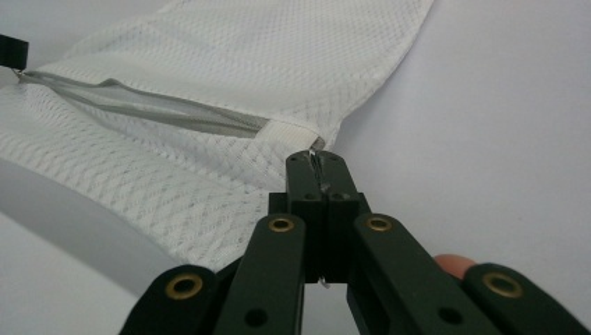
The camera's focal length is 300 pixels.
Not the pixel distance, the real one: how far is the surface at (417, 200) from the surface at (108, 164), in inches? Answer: 7.3 in
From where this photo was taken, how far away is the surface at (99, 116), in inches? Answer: 9.4 in
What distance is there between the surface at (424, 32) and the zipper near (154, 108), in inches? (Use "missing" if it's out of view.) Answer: 9.7 in
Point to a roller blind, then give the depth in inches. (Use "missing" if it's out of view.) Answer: missing
